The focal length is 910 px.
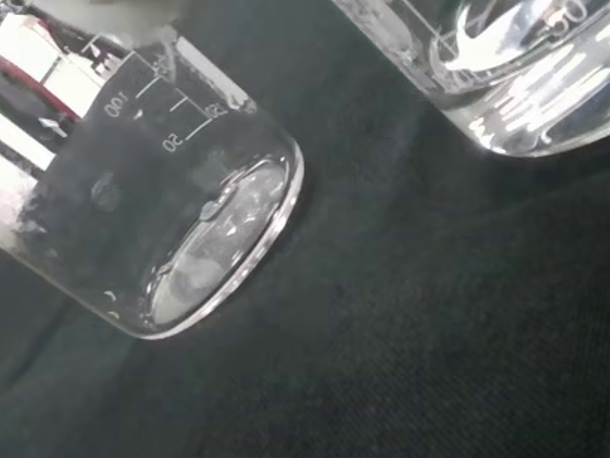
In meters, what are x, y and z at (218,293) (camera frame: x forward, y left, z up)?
(0.204, 0.019, -0.014)

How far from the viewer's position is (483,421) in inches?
4.32

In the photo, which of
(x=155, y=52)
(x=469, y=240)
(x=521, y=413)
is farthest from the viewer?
(x=155, y=52)

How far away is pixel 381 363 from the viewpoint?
136mm

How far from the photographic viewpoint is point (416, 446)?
4.59 inches

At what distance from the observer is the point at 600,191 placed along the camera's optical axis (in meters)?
0.12

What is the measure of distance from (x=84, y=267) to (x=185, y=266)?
23mm

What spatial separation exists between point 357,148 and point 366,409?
0.08m

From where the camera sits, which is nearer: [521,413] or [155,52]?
[521,413]

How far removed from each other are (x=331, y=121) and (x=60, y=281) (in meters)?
0.07

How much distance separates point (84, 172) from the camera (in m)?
0.20

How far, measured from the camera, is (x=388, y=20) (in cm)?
12.8

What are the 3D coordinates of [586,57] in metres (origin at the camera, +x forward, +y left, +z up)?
(0.122, -0.038, 0.023)

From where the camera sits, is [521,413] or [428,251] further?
[428,251]

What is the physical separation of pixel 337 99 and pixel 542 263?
12.1 cm

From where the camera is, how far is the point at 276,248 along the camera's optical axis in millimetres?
199

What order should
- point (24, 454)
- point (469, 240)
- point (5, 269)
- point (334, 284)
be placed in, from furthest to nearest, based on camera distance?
point (5, 269) > point (24, 454) > point (334, 284) > point (469, 240)

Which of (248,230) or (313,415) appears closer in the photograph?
(313,415)

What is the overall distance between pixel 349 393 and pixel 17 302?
10.65 inches

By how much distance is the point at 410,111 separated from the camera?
0.19m

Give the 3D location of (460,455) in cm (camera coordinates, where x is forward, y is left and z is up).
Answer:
(10.9, -1.9, -2.8)

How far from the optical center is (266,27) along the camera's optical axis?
0.36 meters

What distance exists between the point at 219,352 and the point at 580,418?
10.0cm
